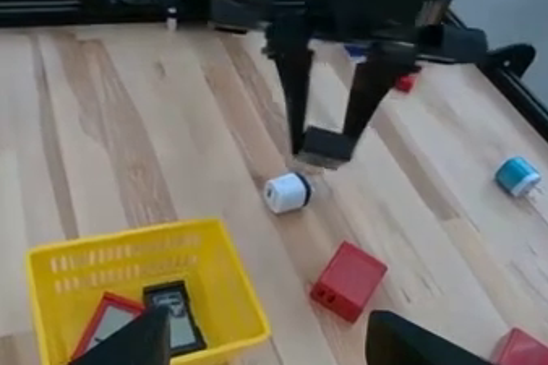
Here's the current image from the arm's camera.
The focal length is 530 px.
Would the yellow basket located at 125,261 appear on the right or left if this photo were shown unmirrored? left
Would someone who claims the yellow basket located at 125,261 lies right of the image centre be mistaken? yes
